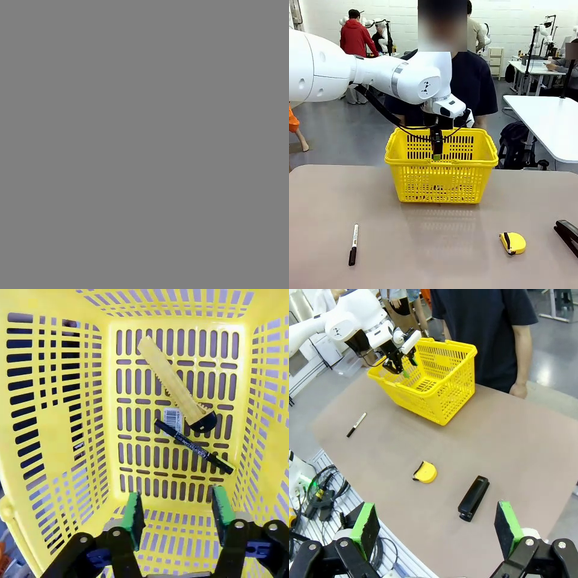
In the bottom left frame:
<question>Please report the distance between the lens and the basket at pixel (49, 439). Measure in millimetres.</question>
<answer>approx. 211 millimetres</answer>
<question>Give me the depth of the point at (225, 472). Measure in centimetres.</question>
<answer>approx. 28.4 centimetres</answer>
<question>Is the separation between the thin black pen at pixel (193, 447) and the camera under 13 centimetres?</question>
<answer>nope</answer>
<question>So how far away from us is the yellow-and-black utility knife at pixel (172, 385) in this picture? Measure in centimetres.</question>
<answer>approx. 26.3 centimetres</answer>
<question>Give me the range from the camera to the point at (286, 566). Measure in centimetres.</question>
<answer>approx. 6.6 centimetres</answer>
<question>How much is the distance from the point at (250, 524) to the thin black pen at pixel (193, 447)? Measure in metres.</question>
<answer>approx. 0.190 metres</answer>
